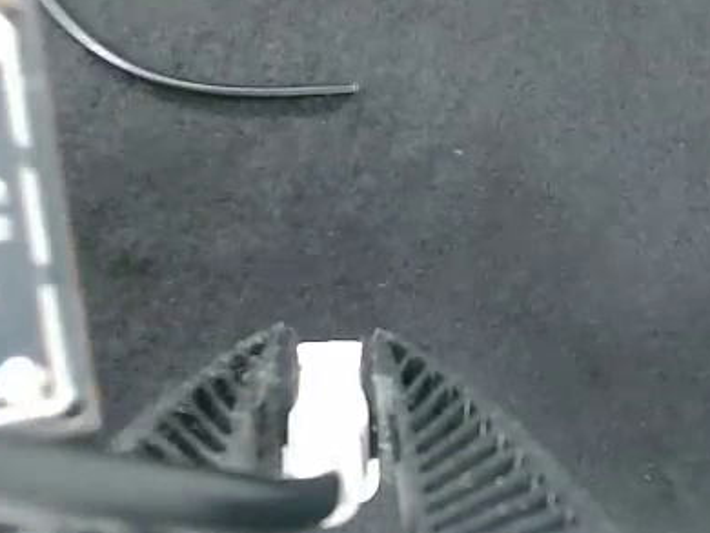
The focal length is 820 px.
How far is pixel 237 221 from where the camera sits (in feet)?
0.721

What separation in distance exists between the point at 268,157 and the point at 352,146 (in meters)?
0.023

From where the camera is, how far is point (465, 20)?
23.2 centimetres

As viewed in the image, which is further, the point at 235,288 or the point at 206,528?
the point at 235,288

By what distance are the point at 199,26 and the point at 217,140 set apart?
3.3 cm

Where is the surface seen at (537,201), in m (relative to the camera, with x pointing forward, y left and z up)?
(0.227, -0.051, 0.018)

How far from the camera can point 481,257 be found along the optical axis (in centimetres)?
22.4

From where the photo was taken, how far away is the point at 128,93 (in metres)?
0.221

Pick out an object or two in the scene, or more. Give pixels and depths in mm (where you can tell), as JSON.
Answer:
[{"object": "small white plug", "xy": [326, 412], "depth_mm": 125}, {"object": "black cable", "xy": [75, 490]}, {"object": "thin black wire", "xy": [113, 57]}]

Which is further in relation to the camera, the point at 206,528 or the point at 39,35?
the point at 39,35

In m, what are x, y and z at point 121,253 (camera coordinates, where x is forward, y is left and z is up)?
(0.216, 0.061, 0.003)

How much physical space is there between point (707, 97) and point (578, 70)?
0.039m

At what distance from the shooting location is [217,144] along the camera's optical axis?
0.222m

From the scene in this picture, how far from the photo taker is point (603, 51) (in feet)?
0.769

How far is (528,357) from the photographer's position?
222 millimetres

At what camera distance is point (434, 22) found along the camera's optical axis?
9.10 inches

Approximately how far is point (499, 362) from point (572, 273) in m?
0.032

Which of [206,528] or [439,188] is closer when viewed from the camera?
[206,528]
